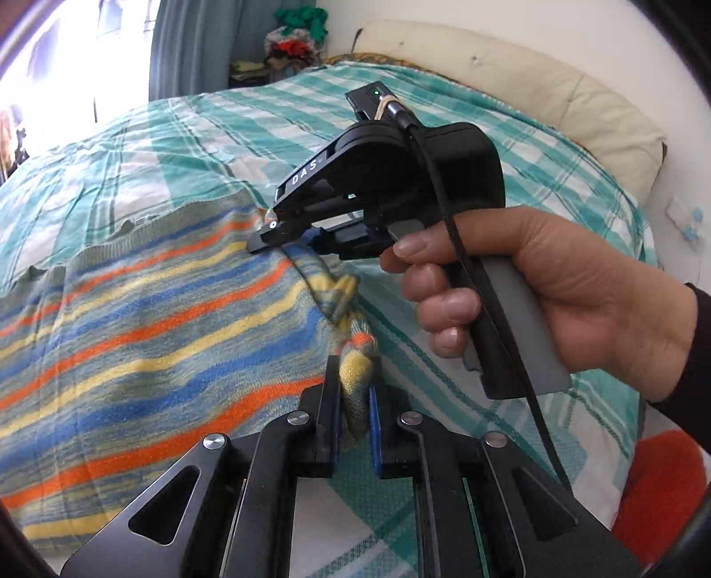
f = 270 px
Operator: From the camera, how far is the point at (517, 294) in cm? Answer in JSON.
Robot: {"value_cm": 12.3}
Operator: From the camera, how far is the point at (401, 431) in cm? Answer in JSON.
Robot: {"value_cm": 7.9}
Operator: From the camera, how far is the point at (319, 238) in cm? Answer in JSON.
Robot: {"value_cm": 20.8}
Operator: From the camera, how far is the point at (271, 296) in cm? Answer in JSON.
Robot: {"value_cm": 17.8}
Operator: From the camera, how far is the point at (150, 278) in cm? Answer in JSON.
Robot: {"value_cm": 17.0}
